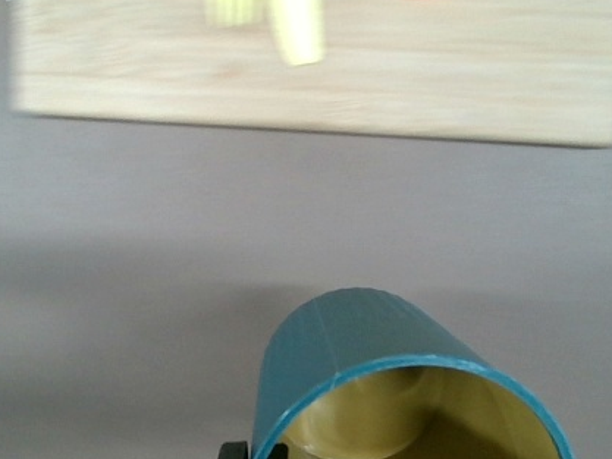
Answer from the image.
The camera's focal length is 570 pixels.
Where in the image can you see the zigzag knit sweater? I can't tell, because I don't see any zigzag knit sweater.
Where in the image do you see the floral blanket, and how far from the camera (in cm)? I don't see the floral blanket anywhere in the frame.
